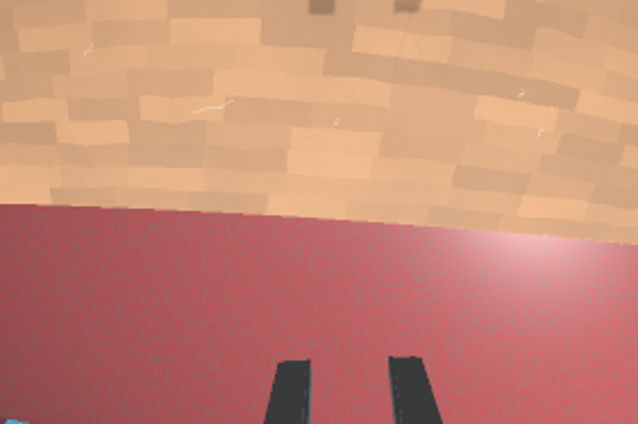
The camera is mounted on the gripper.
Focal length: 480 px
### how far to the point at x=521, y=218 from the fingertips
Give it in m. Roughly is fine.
Around 0.12 metres.

